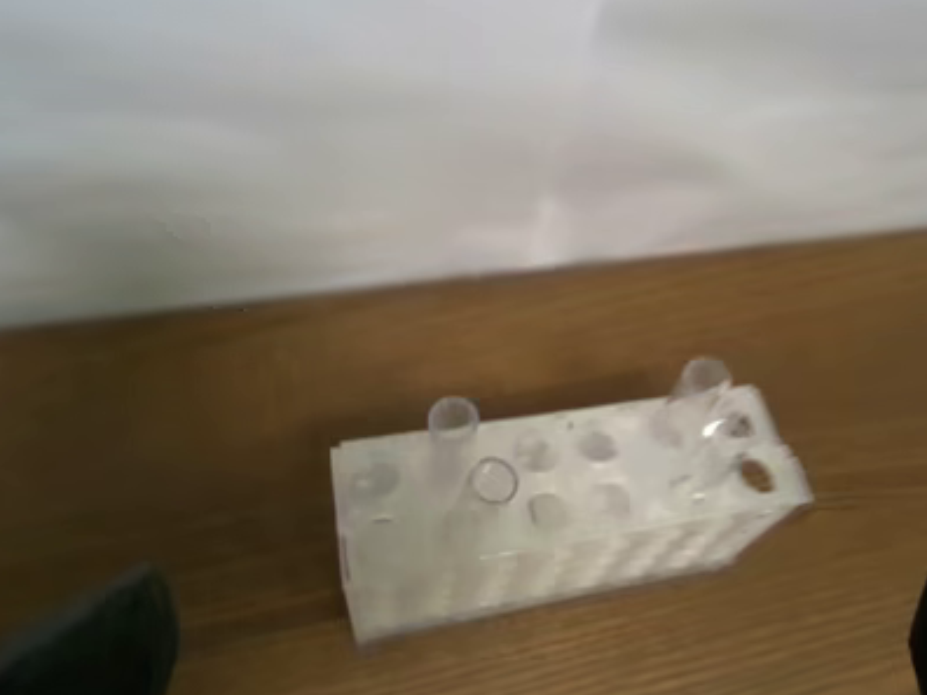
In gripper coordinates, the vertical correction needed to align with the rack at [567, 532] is 0.115 meters down.
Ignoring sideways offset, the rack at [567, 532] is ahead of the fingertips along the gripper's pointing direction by 0.148 meters.
